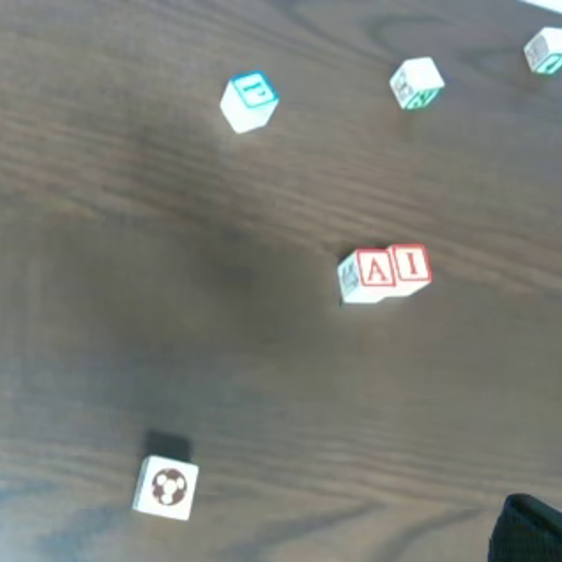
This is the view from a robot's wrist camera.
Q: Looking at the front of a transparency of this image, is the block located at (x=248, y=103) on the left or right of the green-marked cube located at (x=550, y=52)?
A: left
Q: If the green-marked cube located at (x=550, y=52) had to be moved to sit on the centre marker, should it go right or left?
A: left
